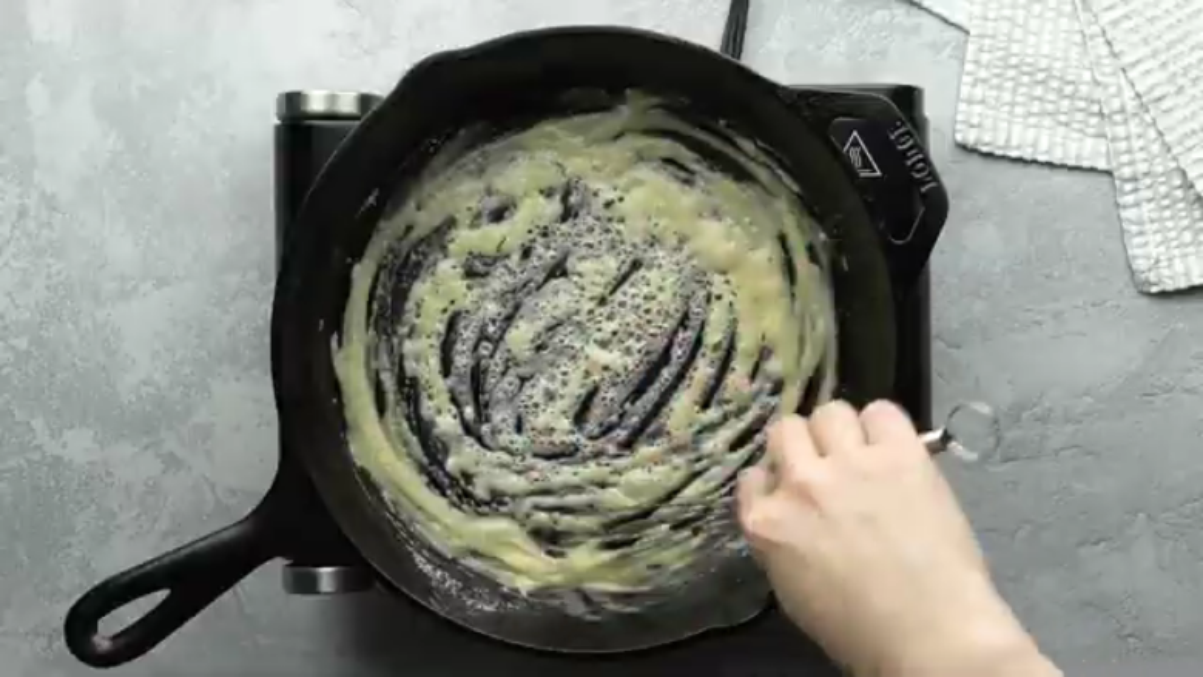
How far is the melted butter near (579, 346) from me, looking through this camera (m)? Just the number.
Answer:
1.126
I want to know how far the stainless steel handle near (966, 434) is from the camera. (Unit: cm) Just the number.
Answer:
116.3
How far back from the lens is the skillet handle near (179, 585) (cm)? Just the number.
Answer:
103.1
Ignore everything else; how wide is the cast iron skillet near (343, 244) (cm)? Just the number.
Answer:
28.3
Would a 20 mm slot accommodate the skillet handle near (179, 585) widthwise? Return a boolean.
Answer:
False
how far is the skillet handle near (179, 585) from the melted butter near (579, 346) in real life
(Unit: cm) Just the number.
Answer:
22.8
